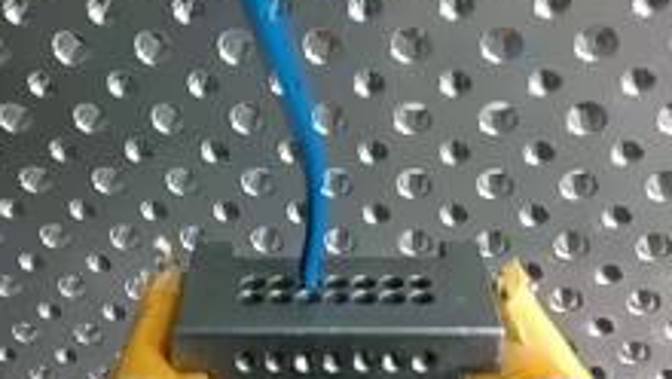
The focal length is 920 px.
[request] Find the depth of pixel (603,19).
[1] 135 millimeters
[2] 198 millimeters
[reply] [2] 198 millimeters
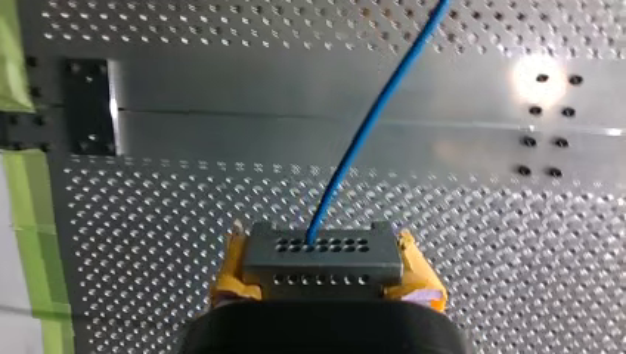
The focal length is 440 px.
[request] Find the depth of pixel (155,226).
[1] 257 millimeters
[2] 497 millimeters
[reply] [2] 497 millimeters
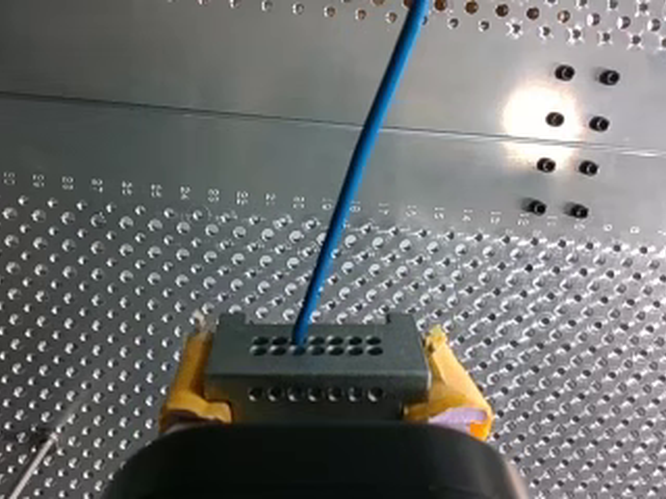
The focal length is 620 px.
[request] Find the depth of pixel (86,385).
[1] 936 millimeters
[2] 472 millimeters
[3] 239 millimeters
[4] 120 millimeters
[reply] [2] 472 millimeters
